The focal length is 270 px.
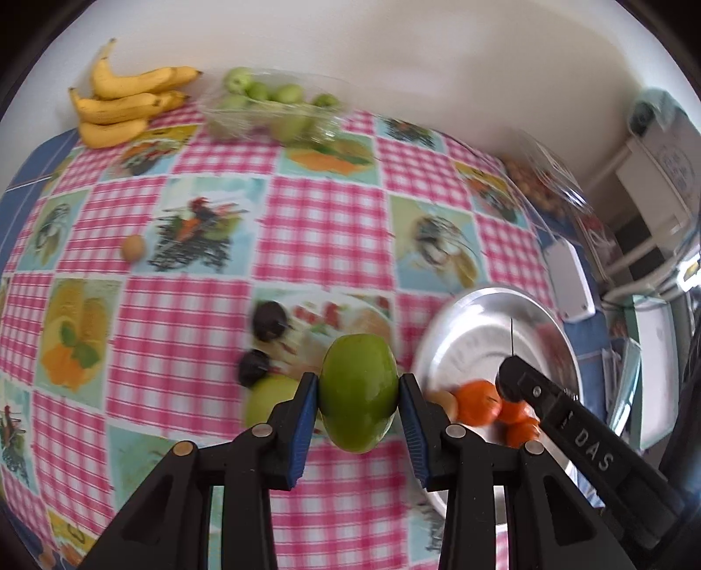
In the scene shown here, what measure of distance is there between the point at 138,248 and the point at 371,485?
276mm

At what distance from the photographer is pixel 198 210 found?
21.7cm

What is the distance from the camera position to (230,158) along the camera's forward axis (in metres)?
0.25

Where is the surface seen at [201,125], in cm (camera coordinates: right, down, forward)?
(-21.4, -25.5, 26.4)

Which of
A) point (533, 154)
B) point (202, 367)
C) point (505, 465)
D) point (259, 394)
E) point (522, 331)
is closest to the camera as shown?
point (505, 465)

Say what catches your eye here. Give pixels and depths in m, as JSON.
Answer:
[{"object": "small tan fruit", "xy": [132, 248], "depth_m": 0.170}, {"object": "steel bowl", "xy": [478, 320], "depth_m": 0.244}, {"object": "pale green fruit", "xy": [267, 395], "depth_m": 0.150}, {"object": "green mango", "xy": [358, 390], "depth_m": 0.102}]

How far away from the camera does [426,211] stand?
287mm

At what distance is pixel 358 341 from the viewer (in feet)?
0.37

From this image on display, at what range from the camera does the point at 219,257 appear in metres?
0.21

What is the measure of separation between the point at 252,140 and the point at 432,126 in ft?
1.00

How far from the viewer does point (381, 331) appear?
0.22 m

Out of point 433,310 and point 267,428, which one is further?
point 433,310

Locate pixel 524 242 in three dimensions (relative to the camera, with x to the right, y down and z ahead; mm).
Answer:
(245, -97, 327)

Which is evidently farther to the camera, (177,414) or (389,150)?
(389,150)

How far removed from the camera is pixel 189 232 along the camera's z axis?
20.7cm

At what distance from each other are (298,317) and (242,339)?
0.05 m

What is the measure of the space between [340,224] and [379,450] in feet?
0.66

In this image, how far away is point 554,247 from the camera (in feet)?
1.04
